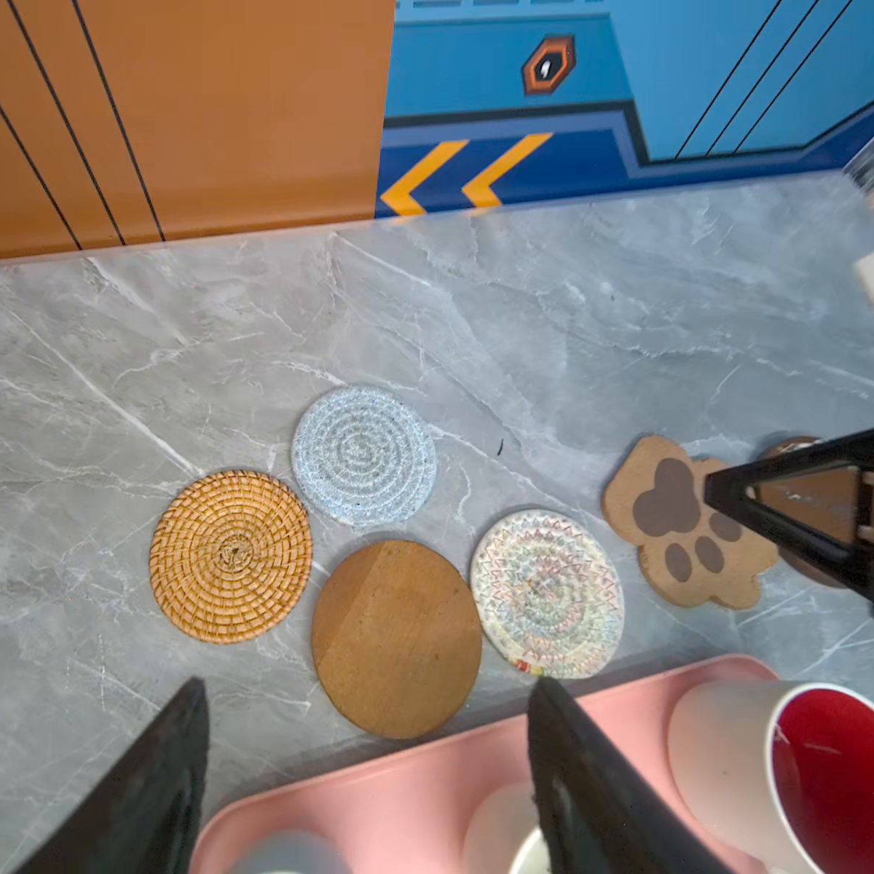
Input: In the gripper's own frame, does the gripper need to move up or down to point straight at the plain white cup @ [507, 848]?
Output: down
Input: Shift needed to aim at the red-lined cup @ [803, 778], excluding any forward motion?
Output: 256 mm to the right, then 212 mm down
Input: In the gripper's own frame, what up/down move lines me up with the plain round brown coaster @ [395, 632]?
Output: 159 mm down
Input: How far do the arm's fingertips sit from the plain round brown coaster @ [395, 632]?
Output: 228 mm
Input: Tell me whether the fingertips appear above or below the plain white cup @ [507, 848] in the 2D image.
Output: above
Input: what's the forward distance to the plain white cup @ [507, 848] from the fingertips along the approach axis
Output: 46 mm
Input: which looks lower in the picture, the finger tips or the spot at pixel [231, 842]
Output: the spot at pixel [231, 842]
